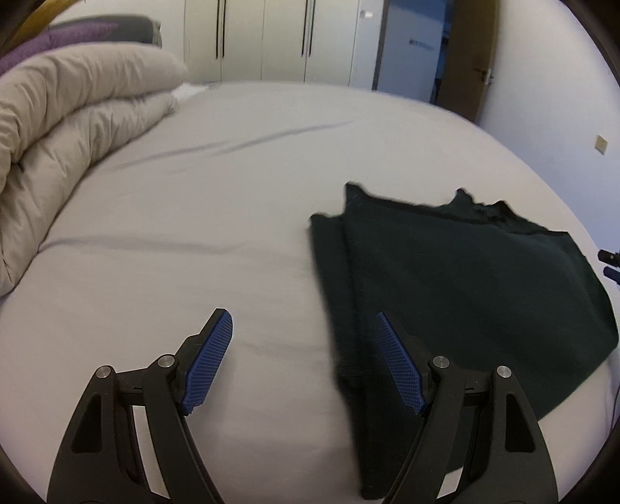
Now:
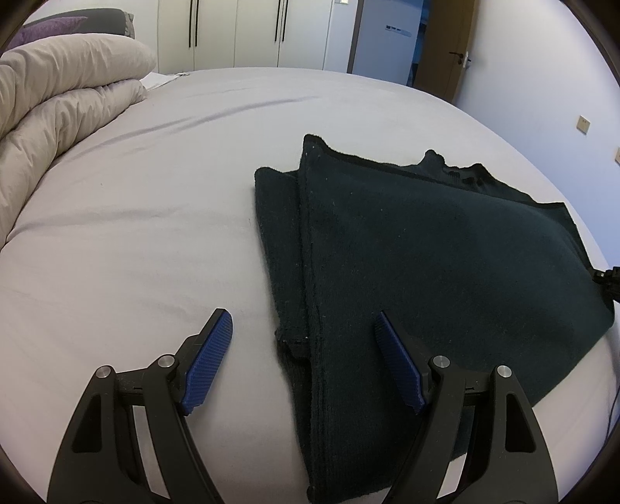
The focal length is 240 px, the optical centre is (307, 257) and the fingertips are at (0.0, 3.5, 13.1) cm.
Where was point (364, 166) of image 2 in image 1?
[400, 209]
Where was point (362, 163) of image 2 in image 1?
[399, 206]
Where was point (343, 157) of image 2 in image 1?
[381, 202]
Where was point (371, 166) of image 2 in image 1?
[406, 209]
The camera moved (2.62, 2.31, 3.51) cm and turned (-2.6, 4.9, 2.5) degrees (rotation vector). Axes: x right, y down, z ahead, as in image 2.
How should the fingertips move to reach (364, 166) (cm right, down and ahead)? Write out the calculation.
Match in image 1: (400, 209)
Lens distortion: too large to triangulate
Estimated depth ≈ 21.7 cm
Right of the camera ≈ 5.5 cm
Down from the camera ≈ -8.9 cm
Offset = (right, down, depth) − fingertips = (5.5, -8.9, 21.7) − (0.0, 3.5, 13.1) = (5.5, -12.4, 8.6) cm
Would the fingertips close on that exact spot? no
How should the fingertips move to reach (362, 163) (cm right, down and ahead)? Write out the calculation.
Match in image 1: (399, 206)
Lens distortion: too large to triangulate
Estimated depth ≈ 21.8 cm
Right of the camera ≈ 5.4 cm
Down from the camera ≈ -9.2 cm
Offset = (right, down, depth) − fingertips = (5.4, -9.2, 21.8) − (0.0, 3.5, 13.1) = (5.4, -12.7, 8.7) cm
Would the fingertips close on that exact spot? no
